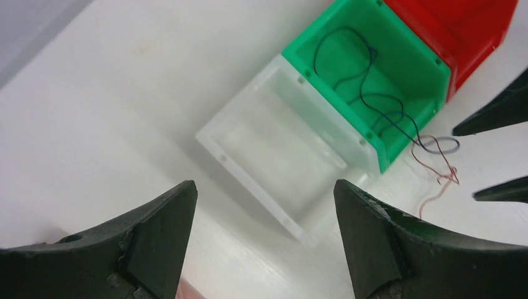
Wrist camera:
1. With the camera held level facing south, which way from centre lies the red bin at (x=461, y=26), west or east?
west
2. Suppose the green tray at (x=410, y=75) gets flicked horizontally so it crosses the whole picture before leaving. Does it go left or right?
left
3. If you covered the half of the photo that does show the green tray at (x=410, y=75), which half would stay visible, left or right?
left
